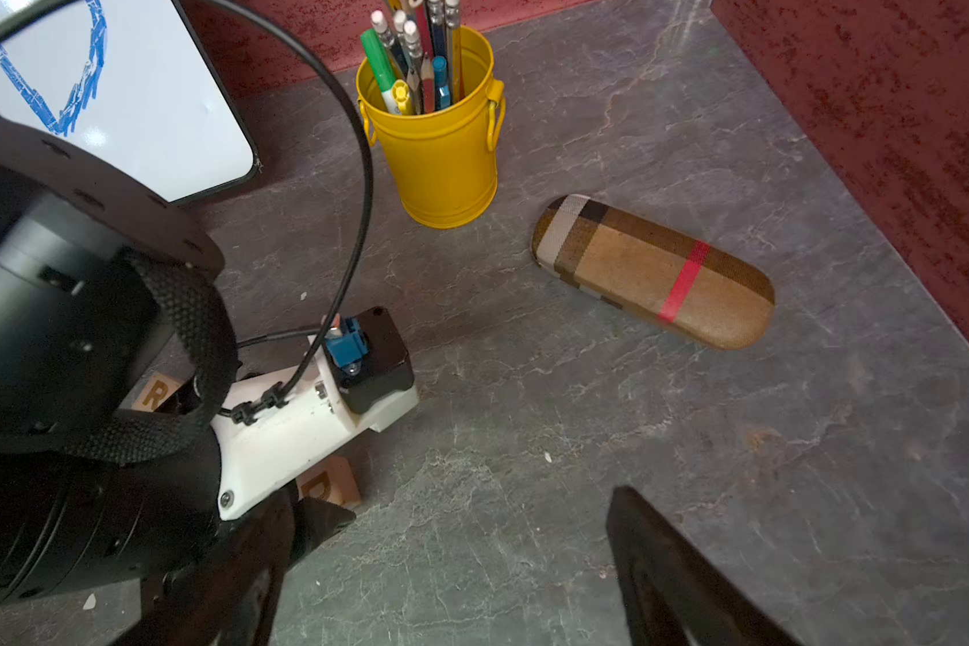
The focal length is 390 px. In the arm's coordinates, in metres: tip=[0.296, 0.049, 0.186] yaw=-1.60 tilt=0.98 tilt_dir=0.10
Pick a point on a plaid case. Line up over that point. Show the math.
Plaid case: at (653, 271)
Where the gripper would land: (500, 520)
Offset right in the picture: about 0.114 m
Offset up in the picture: about 0.137 m
Picture right, in the arm's axes = (cos(yaw), sin(yaw)) = (cos(-1.60), sin(-1.60)) = (-0.029, -1.000)
Picture up, in the arm's axes = (-sin(yaw), cos(yaw)) = (1.000, -0.029)
Move = offset right * picture right + offset up * picture up = 0.114 * (-0.029, -1.000) + 0.137 * (1.000, -0.029) = (0.134, -0.118) m
Goal = tip + move = (0.296, 0.049) + (0.134, -0.118) = (0.430, -0.069) m
Length of the move = sqrt(0.134^2 + (-0.118)^2) = 0.179 m
Lined up already (within 0.02 m)? 0.179 >= 0.02, so no
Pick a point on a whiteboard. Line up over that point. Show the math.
Whiteboard: at (102, 76)
Where the gripper would land: (500, 520)
Offset right in the picture: about -0.263 m
Offset up in the picture: about 0.265 m
Picture right, in the arm's axes = (cos(yaw), sin(yaw)) = (cos(-1.60), sin(-1.60)) = (-0.029, -1.000)
Picture up, in the arm's axes = (-sin(yaw), cos(yaw)) = (1.000, -0.029)
Move = offset right * picture right + offset up * picture up = -0.263 * (-0.029, -1.000) + 0.265 * (1.000, -0.029) = (0.273, 0.255) m
Goal = tip + move = (0.296, 0.049) + (0.273, 0.255) = (0.569, 0.304) m
Length of the move = sqrt(0.273^2 + 0.255^2) = 0.374 m
Lined up already (within 0.02 m)? 0.374 >= 0.02, so no
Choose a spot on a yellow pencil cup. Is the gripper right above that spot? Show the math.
Yellow pencil cup: at (439, 147)
Where the gripper would land: (500, 520)
Offset right in the picture: about -0.022 m
Offset up in the picture: about 0.211 m
Picture right, in the arm's axes = (cos(yaw), sin(yaw)) = (cos(-1.60), sin(-1.60)) = (-0.029, -1.000)
Picture up, in the arm's axes = (-sin(yaw), cos(yaw)) = (1.000, -0.029)
Move = offset right * picture right + offset up * picture up = -0.022 * (-0.029, -1.000) + 0.211 * (1.000, -0.029) = (0.212, 0.016) m
Goal = tip + move = (0.296, 0.049) + (0.212, 0.016) = (0.508, 0.065) m
Length of the move = sqrt(0.212^2 + 0.016^2) = 0.213 m
Lined up (within 0.02 m)? 0.213 >= 0.02, so no
